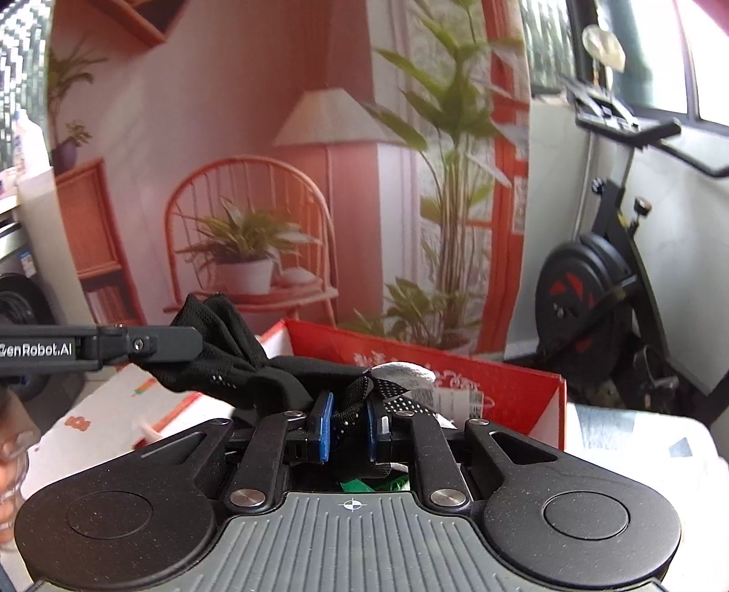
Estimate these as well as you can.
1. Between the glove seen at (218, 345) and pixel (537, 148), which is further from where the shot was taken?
It's pixel (537, 148).
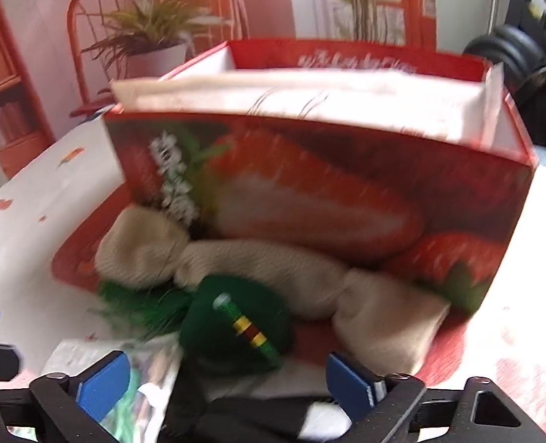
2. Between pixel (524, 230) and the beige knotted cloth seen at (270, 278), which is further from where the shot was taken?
It's pixel (524, 230).
